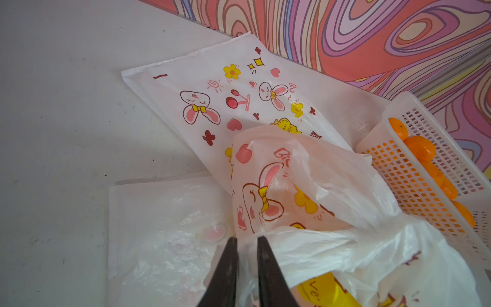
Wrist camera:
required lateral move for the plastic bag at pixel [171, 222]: left
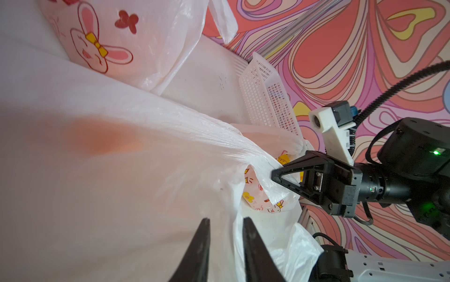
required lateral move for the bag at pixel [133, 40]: left
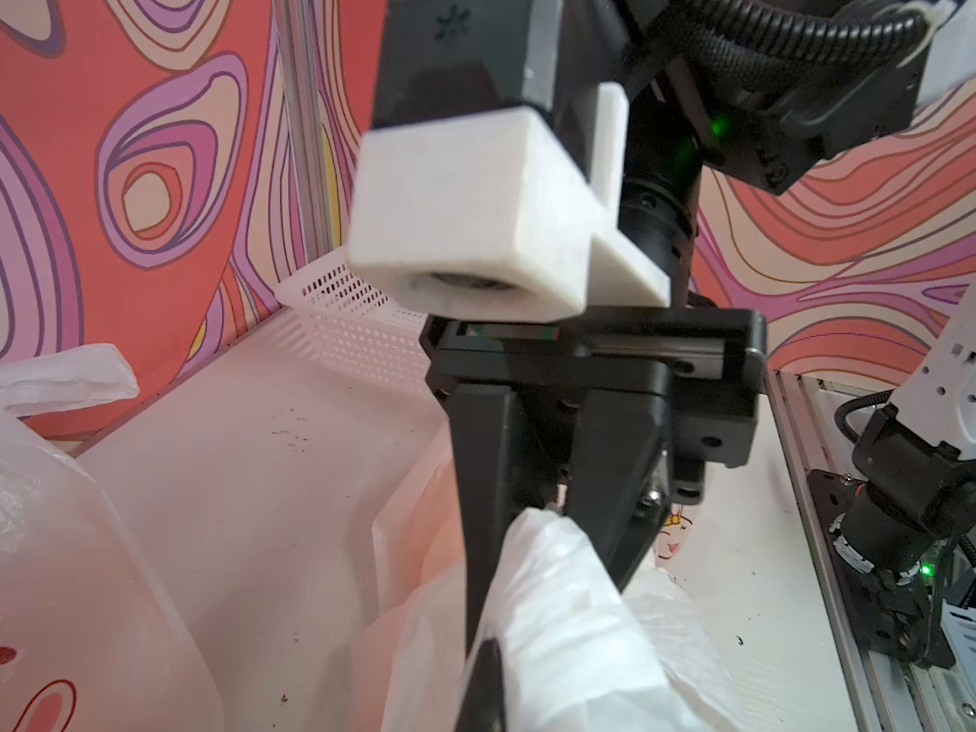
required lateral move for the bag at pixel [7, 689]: left
